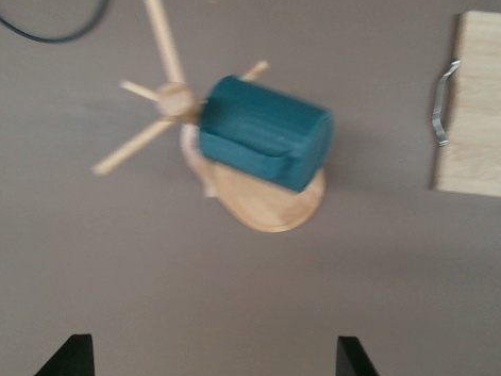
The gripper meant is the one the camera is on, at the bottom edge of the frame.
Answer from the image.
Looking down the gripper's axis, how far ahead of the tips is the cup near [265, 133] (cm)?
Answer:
Approx. 17.0 centimetres.
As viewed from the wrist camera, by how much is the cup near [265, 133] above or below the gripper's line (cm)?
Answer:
10.4 centimetres up.
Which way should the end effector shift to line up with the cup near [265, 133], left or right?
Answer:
Right.
